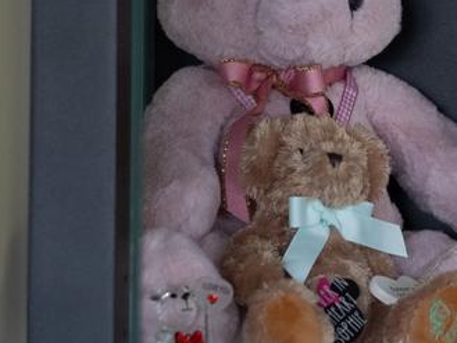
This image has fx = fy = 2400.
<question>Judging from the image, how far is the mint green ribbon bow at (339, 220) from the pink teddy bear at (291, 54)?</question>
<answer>10 cm</answer>
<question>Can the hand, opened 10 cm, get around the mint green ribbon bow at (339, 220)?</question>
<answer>yes</answer>
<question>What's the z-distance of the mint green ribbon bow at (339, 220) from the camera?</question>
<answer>134 cm</answer>
